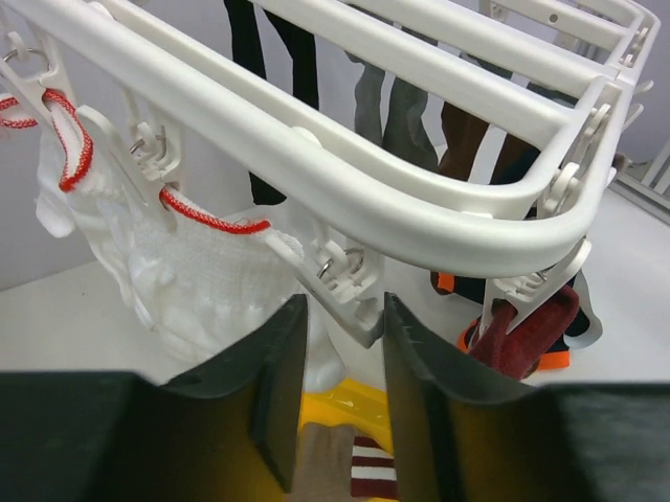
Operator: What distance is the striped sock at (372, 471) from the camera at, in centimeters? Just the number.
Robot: 39.9
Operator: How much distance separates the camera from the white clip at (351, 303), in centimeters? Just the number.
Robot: 12.1
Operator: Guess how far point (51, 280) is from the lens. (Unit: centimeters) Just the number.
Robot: 60.7
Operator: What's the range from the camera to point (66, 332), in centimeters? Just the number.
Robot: 54.5
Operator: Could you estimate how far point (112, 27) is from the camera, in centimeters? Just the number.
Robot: 9.7
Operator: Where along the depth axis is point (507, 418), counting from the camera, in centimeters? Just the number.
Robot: 3.4
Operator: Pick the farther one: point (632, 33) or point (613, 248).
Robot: point (613, 248)
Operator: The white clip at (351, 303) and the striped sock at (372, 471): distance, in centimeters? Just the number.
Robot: 34.3
